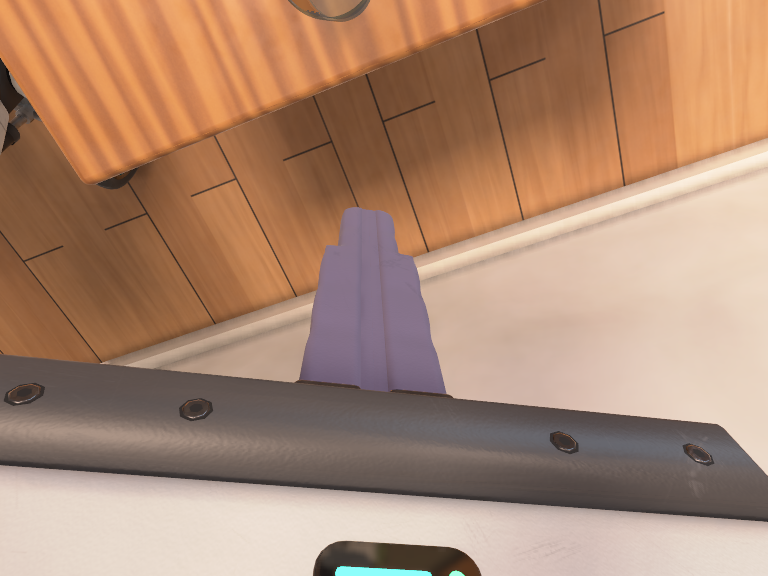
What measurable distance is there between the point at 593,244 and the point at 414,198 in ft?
1.549

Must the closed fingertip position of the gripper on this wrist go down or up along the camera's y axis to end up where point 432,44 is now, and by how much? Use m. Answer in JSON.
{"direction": "up", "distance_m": 0.212}

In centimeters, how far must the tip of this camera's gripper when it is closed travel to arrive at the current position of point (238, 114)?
34.0

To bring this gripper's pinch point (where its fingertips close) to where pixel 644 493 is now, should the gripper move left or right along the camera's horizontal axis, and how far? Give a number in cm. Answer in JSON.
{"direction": "right", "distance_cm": 4.7}

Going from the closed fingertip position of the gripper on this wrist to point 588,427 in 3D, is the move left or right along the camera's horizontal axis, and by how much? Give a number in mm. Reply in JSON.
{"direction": "right", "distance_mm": 44}

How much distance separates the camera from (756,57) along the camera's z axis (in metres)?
1.126

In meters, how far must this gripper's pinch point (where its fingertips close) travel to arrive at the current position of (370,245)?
0.042

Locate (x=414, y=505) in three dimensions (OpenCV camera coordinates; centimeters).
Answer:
(0.4, 2.8, 6.1)

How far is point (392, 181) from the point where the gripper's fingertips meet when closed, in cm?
108.5

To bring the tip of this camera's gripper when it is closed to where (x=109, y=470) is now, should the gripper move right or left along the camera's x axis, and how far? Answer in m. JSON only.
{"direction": "left", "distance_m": 0.027}

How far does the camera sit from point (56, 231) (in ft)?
4.336

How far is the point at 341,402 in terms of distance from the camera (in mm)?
76

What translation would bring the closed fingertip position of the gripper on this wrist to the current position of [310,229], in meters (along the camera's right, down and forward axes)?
(-0.200, -0.142, 1.113)

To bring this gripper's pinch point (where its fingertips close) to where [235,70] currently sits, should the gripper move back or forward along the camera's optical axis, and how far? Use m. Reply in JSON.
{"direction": "forward", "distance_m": 0.251}

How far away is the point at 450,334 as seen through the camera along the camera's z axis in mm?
1022

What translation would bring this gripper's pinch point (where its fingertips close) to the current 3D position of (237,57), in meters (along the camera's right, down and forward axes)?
(-0.134, -0.200, 0.246)

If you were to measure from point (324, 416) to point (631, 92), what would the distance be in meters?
1.353

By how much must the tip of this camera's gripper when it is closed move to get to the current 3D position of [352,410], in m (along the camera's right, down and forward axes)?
(0.003, 0.043, -0.132)

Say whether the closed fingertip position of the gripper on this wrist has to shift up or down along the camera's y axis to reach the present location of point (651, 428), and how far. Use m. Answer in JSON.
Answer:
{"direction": "down", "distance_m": 0.049}

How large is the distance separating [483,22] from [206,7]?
0.260m
